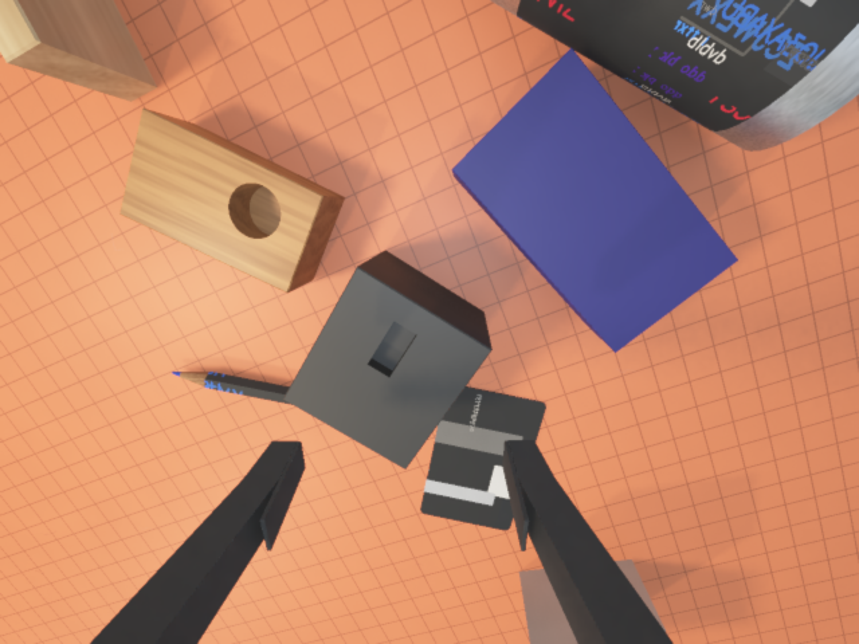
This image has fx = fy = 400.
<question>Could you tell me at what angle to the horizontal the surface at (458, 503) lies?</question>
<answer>roughly 0°</answer>
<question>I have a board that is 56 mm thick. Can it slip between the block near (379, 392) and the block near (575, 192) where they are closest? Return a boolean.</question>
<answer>false</answer>
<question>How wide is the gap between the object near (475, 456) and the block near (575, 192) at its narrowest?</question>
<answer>roughly 47 mm</answer>
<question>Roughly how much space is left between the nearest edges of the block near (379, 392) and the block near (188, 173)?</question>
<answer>roughly 24 mm</answer>
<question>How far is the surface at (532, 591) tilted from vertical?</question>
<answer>roughly 0°</answer>
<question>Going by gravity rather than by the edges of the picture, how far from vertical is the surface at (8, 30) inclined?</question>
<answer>roughly 90°</answer>
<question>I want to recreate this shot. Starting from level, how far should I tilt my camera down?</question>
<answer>roughly 73°</answer>
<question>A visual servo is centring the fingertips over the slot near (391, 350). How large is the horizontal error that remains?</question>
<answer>roughly 24 mm</answer>
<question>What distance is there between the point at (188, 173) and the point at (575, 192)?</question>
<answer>roughly 151 mm</answer>
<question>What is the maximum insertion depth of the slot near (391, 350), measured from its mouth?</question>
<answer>roughly 7 mm</answer>
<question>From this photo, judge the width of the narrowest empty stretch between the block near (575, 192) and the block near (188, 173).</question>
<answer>roughly 52 mm</answer>
